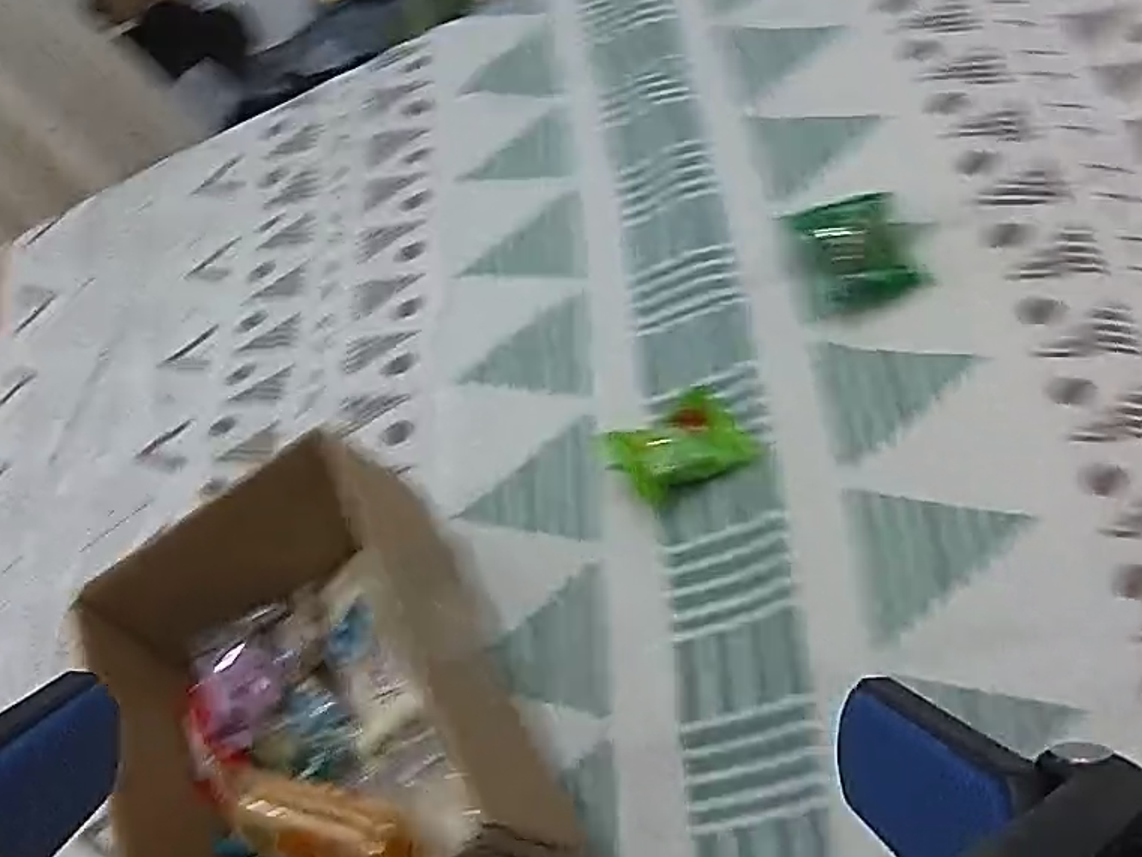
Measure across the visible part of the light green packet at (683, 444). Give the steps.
Real size ~ 5.4 cm
Opposite edges: (621, 476), (737, 418)
Size in the image = sqrt((737 - 621)**2 + (476 - 418)**2) = 130 px
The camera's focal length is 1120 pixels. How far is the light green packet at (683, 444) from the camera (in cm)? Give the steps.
Distance = focal length * real size / size in the image = 1120 * 5.4 / 130 = 46.5 cm
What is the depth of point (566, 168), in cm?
61.9
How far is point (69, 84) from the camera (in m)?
1.016
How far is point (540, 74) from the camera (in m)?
0.674
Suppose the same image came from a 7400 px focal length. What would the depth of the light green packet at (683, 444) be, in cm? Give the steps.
Distance = focal length * real size / size in the image = 7400 * 5.4 / 130 = 307.4 cm
